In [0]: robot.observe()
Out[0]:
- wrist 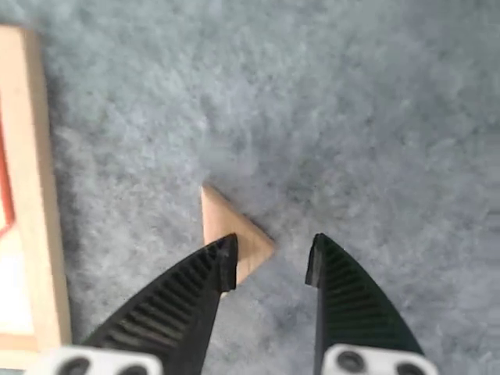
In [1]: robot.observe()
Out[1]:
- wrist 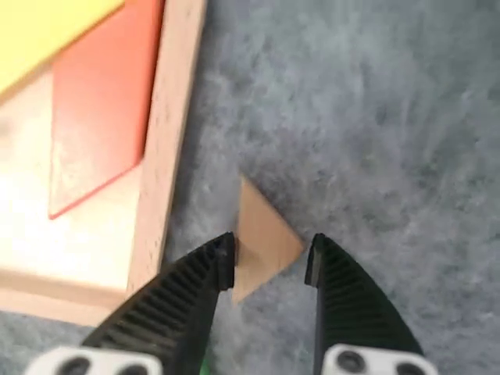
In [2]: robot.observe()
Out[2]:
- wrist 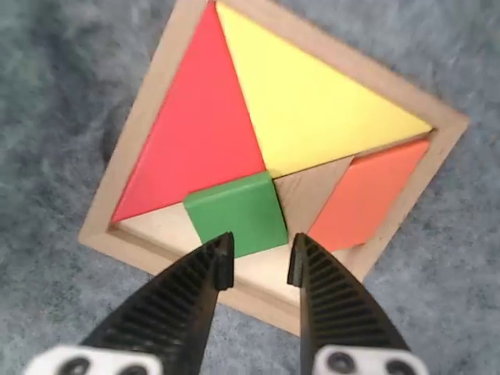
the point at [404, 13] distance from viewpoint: 5 in
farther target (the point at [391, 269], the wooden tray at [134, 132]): the point at [391, 269]
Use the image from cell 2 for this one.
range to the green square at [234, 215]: 6 in
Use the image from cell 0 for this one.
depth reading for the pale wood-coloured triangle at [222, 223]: 5 in
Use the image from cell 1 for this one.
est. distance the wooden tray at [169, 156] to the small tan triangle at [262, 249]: 2 in
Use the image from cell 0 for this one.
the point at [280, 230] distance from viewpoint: 5 in
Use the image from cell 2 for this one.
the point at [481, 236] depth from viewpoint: 7 in
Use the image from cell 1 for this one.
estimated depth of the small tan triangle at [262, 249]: 5 in
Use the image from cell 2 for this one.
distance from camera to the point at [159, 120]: 6 in
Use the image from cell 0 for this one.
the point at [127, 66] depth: 4 in
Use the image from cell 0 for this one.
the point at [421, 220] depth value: 5 in
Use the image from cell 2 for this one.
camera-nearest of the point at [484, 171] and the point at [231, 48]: the point at [231, 48]
